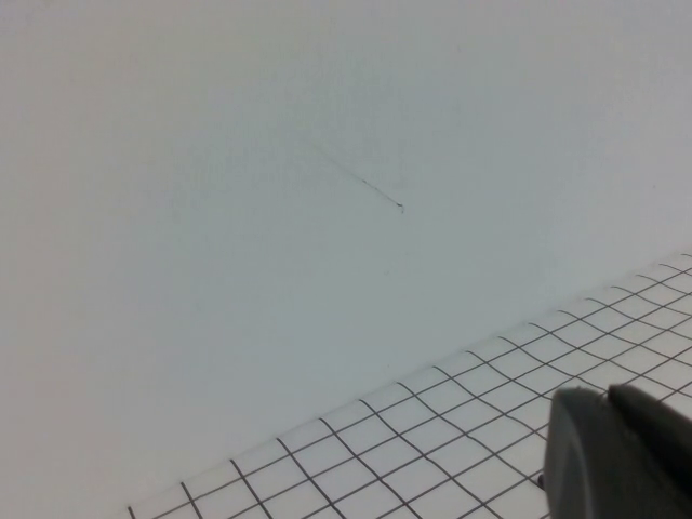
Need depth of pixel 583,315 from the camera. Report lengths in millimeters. Approx. 764 millimeters.
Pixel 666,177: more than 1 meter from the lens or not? No.
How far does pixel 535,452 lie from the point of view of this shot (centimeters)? Approx. 55.2 centimeters.
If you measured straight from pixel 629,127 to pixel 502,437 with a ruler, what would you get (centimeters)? Approx. 37.9 centimeters.
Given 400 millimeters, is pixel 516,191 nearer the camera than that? No.
